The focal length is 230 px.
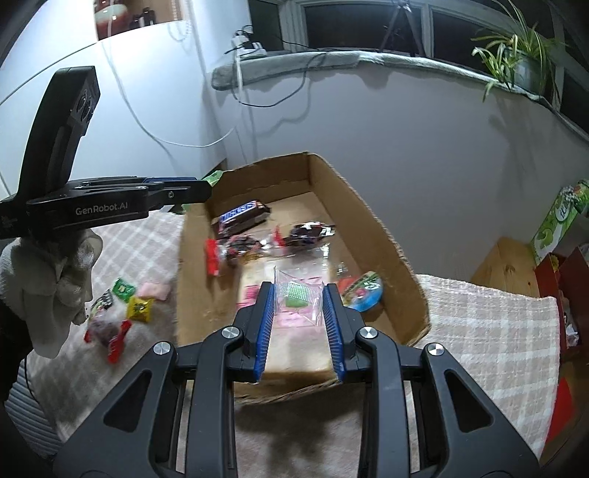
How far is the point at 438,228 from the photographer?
0.596 m

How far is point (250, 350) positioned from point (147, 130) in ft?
1.937

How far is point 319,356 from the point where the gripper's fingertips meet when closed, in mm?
49

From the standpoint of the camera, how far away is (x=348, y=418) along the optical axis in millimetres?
129

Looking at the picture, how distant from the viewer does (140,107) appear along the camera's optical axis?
0.392m

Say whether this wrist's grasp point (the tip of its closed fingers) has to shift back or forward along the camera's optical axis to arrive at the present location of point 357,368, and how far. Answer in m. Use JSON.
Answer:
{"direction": "back", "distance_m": 0.065}

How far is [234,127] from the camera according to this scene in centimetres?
64.5

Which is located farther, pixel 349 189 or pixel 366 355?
pixel 349 189

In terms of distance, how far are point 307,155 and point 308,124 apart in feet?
1.053

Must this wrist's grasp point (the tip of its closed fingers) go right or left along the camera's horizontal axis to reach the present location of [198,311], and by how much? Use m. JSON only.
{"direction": "left", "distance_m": 0.085}

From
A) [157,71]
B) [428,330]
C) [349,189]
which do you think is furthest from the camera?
[157,71]

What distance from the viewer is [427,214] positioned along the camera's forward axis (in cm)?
58.2

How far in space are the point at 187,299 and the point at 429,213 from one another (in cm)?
64.0

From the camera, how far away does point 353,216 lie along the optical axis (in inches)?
8.73

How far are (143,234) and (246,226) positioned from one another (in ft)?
0.637

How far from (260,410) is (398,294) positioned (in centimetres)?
14.8

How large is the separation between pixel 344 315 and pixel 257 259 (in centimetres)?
12.1

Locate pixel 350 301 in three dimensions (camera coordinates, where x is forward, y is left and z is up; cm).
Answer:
(17.5, -4.4, -5.7)

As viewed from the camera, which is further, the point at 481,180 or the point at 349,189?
the point at 481,180

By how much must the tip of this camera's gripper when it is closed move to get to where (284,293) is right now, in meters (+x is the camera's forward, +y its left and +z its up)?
(0.028, 0.010, -0.007)

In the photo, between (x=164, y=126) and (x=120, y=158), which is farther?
(x=164, y=126)

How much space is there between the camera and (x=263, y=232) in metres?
0.257

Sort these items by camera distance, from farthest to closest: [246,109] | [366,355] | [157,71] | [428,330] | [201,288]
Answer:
1. [246,109]
2. [157,71]
3. [201,288]
4. [428,330]
5. [366,355]

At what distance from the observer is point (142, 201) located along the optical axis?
0.335ft

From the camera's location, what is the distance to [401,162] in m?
0.519

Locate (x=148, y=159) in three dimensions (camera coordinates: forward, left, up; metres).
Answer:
(0.470, 0.376, 0.186)

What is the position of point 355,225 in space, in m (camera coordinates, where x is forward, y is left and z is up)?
(0.223, -0.059, 0.006)
